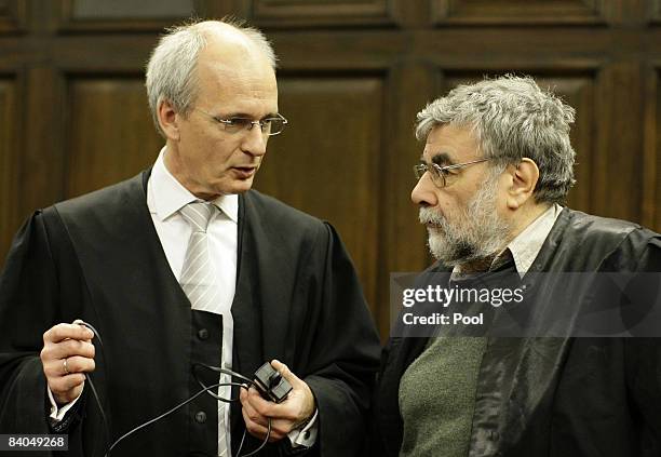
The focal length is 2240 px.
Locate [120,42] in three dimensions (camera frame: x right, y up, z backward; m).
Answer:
(-0.76, 0.67, -8.12)

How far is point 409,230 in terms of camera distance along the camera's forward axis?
7703 millimetres

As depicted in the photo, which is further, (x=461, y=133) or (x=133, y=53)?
(x=133, y=53)

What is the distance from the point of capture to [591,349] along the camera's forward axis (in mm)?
4715

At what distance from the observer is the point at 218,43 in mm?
5566

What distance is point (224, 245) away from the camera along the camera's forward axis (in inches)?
222

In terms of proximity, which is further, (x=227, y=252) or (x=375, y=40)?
(x=375, y=40)

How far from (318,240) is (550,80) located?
1.88 meters

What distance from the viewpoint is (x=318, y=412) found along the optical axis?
17.4ft

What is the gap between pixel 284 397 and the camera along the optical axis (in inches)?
199

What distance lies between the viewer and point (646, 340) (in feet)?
15.2

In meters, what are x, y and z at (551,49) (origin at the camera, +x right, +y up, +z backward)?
(0.74, 0.60, -7.51)

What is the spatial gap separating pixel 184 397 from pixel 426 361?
0.58 metres

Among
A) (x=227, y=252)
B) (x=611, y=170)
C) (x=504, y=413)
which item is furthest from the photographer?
(x=611, y=170)

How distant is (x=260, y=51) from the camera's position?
5.59 meters

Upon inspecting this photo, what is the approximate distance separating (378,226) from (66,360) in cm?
315

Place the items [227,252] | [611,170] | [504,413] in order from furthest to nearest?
[611,170], [227,252], [504,413]

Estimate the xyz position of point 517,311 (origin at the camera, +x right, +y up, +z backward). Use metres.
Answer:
(0.42, -0.19, -5.00)

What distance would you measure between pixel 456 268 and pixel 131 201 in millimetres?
858

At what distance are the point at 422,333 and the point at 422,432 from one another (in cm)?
36

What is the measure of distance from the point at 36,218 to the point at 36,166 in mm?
2686

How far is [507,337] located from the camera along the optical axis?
4.96 metres
